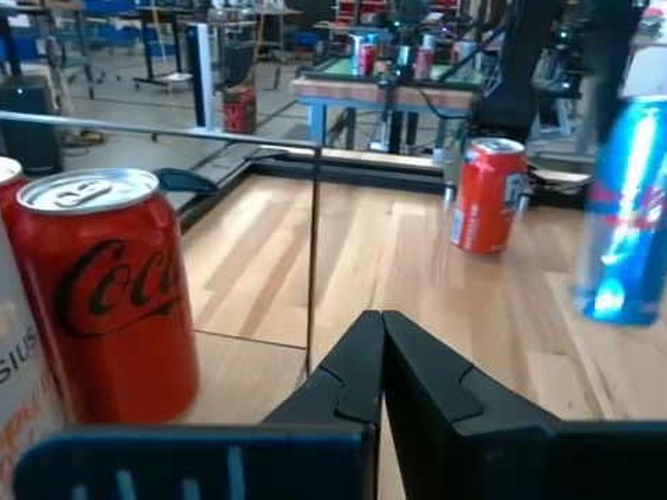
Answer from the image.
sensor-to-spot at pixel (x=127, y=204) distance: 0.6ft
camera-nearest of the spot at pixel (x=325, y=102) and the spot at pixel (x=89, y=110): the spot at pixel (x=325, y=102)
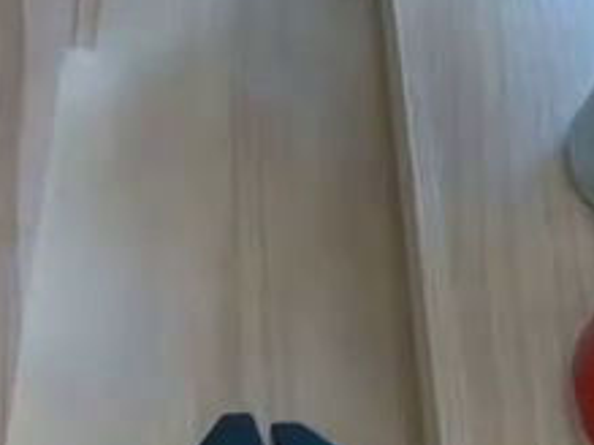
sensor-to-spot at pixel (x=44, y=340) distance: 0.9ft
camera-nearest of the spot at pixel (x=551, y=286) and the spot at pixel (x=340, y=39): the spot at pixel (x=551, y=286)
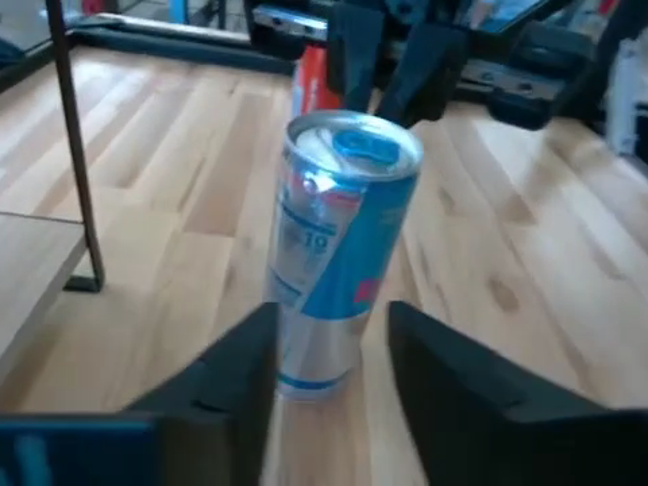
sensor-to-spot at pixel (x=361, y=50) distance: 0.7ft
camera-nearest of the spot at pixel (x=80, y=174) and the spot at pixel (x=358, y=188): the spot at pixel (x=358, y=188)
